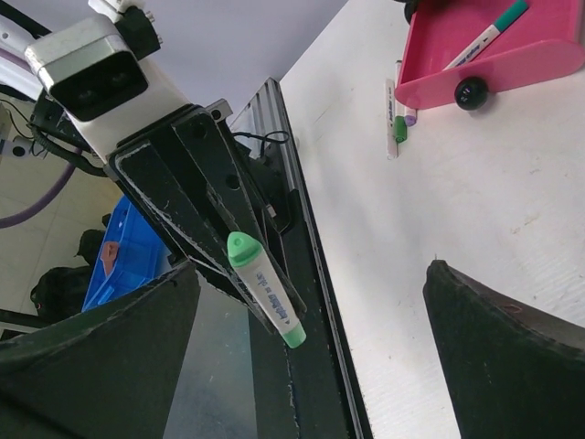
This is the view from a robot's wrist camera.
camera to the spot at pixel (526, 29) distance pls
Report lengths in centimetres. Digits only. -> 35.3
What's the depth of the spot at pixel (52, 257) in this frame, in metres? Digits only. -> 2.616
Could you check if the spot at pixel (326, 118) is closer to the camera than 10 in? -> no
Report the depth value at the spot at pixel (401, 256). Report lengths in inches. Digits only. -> 15.0
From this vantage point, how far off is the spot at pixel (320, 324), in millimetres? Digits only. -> 433
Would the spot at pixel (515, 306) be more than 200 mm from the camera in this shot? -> no
